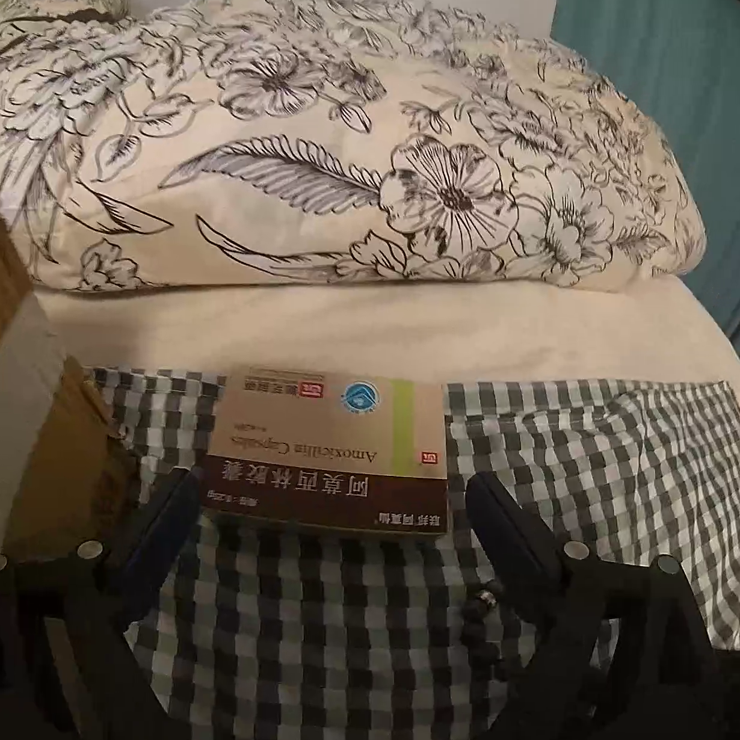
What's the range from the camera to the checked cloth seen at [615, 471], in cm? ~16.5 cm
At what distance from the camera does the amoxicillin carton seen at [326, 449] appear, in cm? ~15.3 cm
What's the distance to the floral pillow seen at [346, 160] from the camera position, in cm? ~20.1 cm
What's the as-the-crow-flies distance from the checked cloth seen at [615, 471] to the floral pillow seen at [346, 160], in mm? ~248 mm
